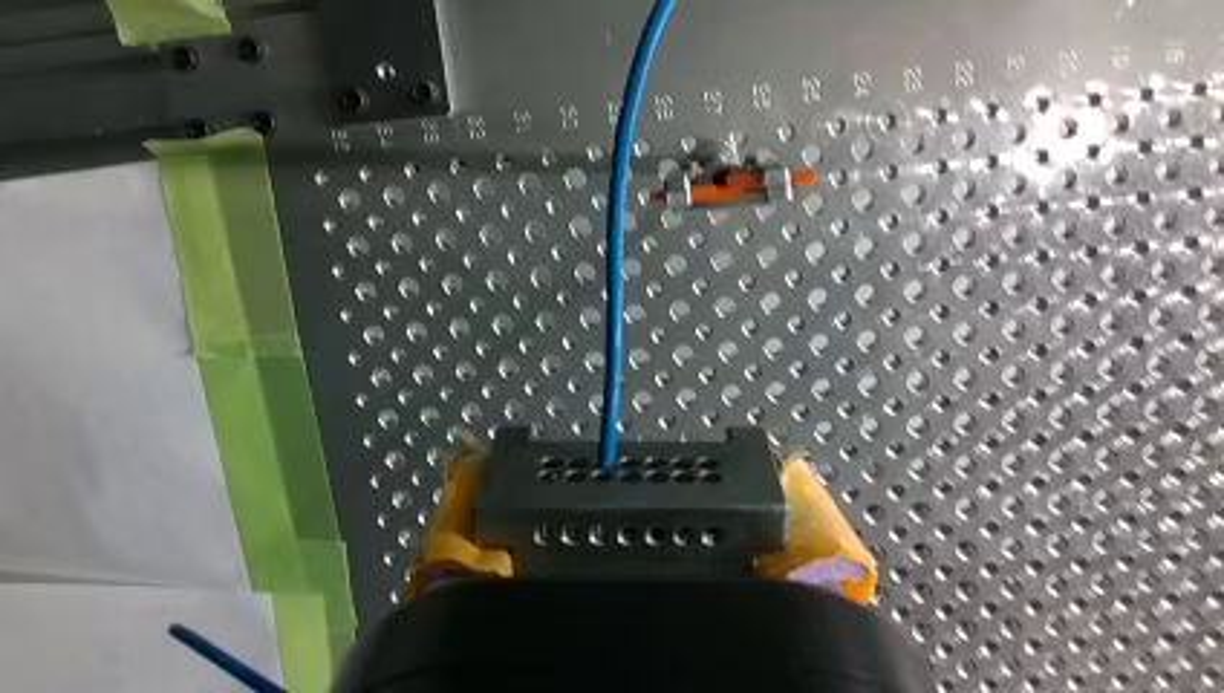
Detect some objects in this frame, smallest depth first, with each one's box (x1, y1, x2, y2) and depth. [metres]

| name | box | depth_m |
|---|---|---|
| black metal plate | [318, 0, 450, 121] | 0.362 |
| green tape strip | [147, 130, 355, 681] | 0.386 |
| white paper sheet | [0, 162, 248, 589] | 0.427 |
| green tape strip | [271, 595, 332, 693] | 0.438 |
| white paper sheet | [0, 583, 283, 693] | 0.462 |

